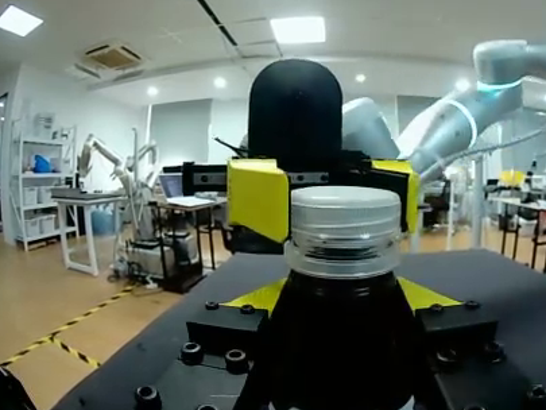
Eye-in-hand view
Does pixel [252, 0] or pixel [105, 233] sit farther from the camera? Answer in a sentence.

That would be pixel [105, 233].

Work out which of pixel [169, 101] and pixel [260, 8] is closer to the camera. Tell me briefly.

Pixel [260, 8], I think.

Pixel [210, 204] closer than 600 centimeters to the lens? (Y/N)

Y

Check whether pixel [448, 246] lies at a greater depth than pixel [161, 78]. (Y/N)

N

